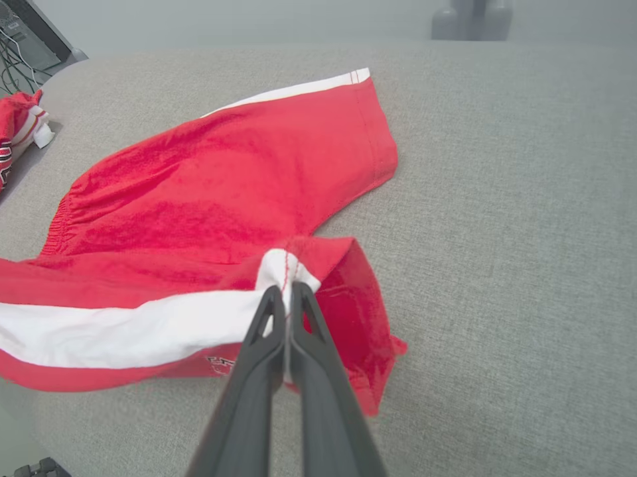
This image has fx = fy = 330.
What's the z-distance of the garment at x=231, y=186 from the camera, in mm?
Roughly 264 millimeters.
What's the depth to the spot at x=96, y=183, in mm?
The spot at x=96, y=183 sits about 291 millimeters away.
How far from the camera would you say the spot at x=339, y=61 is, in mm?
Roughly 347 millimeters from the viewpoint.
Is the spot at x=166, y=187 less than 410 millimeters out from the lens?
Yes.
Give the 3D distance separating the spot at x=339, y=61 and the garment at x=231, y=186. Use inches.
approx 7.2 inches
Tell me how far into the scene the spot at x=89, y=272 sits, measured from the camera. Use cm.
Around 22.9 centimeters.
